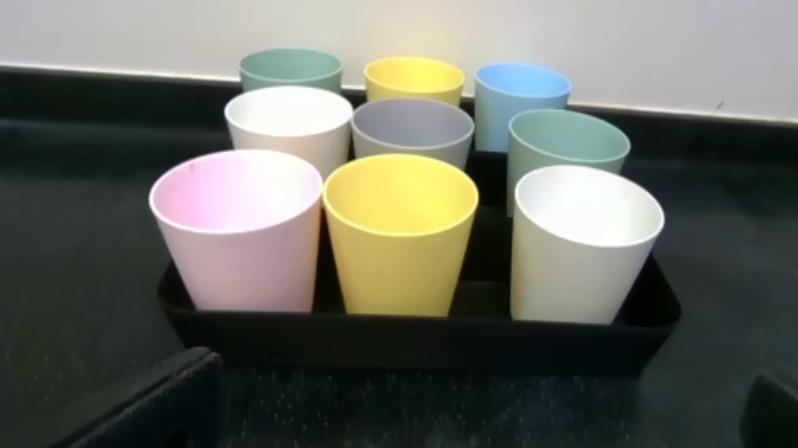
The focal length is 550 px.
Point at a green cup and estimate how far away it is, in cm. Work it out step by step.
Position in the image: (556, 137)
Opposite edges: (508, 167), (612, 126)
Span in pixels = √((612 − 508)² + (167 − 126)²) = 112 px
Physical span ≈ 7.6 cm
Distance from the camera = focal length × physical span / span in pixels = 550 × 7.6 / 112 = 37.3 cm
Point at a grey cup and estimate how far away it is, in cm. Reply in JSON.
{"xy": [406, 125], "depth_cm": 36.7}
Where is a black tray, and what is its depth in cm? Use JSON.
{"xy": [477, 341], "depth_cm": 27.0}
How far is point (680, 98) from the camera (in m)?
0.504
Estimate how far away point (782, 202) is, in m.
0.489
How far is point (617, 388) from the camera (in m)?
0.291
